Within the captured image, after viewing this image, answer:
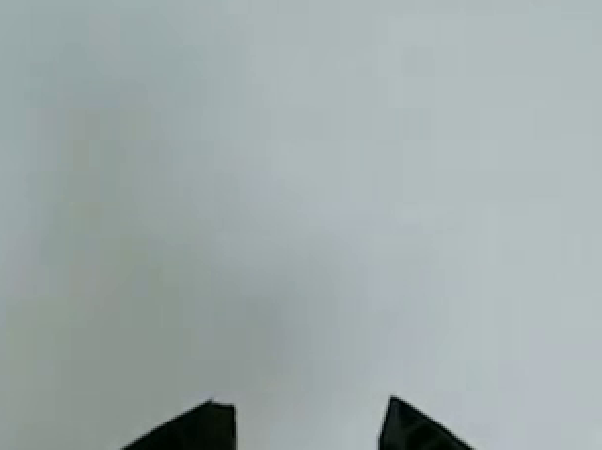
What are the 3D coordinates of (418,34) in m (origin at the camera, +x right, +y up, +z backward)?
(0.034, 0.055, -0.265)

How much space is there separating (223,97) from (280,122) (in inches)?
0.76

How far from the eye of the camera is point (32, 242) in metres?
0.241

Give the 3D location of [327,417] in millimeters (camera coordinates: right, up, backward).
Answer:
(6, -46, -211)

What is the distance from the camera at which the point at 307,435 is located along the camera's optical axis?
209 mm

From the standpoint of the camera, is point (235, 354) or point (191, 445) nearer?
point (191, 445)

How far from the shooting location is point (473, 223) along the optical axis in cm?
23.3

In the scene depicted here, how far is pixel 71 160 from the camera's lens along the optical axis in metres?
0.253

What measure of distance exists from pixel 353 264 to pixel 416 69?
0.211 ft

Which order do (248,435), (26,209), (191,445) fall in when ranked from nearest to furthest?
(191,445), (248,435), (26,209)

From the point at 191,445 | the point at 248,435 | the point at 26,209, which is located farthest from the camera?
the point at 26,209

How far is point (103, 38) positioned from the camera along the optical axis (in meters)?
0.274

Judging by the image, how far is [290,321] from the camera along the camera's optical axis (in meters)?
0.224

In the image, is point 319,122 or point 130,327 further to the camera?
point 319,122

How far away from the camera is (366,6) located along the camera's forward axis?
0.890ft

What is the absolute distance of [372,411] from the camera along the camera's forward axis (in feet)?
0.690

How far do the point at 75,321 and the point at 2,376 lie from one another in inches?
0.90

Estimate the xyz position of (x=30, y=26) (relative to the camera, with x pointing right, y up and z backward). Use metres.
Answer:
(-0.084, 0.061, -0.279)

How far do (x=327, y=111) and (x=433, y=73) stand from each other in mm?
32

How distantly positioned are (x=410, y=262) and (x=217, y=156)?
6.3 cm

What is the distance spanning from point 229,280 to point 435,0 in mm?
107

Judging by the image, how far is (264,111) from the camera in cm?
25.6
